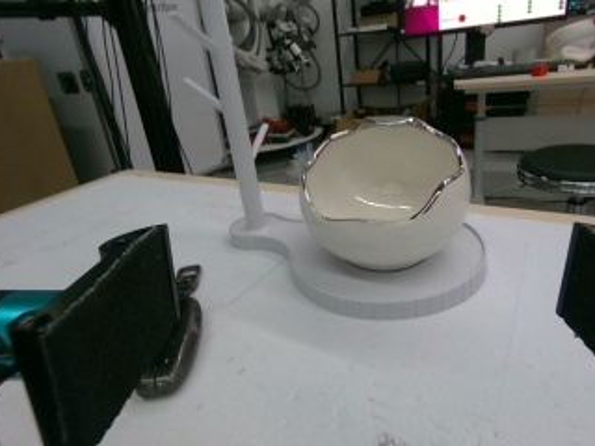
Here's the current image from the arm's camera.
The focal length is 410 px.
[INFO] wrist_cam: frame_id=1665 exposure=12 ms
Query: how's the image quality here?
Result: It's a bit soft and grainy, but the main items are still clear.
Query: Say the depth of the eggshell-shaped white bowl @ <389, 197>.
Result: It's 370 millimeters away.
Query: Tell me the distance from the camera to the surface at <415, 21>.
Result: Approximately 1520 millimeters.
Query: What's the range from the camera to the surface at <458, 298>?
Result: It's about 291 millimeters away.
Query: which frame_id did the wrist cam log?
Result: The logged frame_id is 1665.
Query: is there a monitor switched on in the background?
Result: Yes, a lit screen is visible at the top right.
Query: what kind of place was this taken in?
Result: A robotics lab or workshop
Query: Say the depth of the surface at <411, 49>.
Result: Depth: 2931 millimeters.
